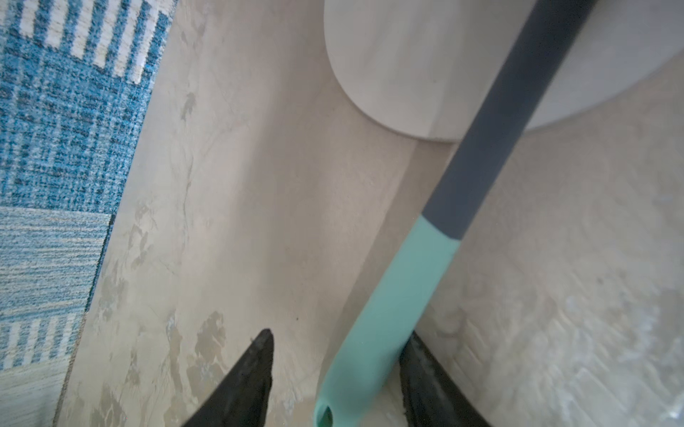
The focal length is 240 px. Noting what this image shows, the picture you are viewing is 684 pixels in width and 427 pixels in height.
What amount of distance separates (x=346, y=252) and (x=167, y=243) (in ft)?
0.553

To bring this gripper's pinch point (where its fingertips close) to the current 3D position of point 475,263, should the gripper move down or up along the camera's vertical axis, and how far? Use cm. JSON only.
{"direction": "up", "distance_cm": 3.2}

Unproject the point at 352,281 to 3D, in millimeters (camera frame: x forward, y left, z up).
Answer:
(116, -7, -31)

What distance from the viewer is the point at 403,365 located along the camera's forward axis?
9.6 cm

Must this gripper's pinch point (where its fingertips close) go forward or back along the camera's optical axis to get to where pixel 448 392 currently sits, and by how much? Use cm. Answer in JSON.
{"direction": "back", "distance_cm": 2.8}

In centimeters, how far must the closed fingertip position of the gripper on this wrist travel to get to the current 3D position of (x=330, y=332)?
2.5

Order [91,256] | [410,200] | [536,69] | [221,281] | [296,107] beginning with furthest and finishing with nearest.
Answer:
[91,256]
[221,281]
[296,107]
[410,200]
[536,69]

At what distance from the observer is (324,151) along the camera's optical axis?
0.129 m

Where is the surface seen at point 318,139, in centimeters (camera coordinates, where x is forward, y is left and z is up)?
(13.1, 1.1, 3.7)

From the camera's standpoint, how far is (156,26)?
0.233 m

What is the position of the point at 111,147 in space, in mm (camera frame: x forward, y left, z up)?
(253, 239, 63)

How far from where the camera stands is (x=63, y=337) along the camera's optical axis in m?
0.305

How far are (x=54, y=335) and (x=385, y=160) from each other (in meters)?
0.448

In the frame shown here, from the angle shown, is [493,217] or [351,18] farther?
[351,18]

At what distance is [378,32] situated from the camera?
0.374 feet

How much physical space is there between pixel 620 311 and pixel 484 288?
0.034 metres

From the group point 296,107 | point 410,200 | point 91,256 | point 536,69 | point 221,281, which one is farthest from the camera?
point 91,256

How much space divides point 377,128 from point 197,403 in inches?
8.14

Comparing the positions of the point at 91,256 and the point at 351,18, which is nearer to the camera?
the point at 351,18

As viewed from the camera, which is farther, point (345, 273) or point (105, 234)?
point (105, 234)

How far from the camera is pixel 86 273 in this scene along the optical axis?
0.291m

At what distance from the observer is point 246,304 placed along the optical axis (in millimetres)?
150

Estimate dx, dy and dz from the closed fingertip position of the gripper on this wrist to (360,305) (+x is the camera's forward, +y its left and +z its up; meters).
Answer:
(0.018, -0.010, 0.009)

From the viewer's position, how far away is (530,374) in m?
0.080

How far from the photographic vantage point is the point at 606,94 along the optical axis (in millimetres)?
73

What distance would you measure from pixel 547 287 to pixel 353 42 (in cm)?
12.6
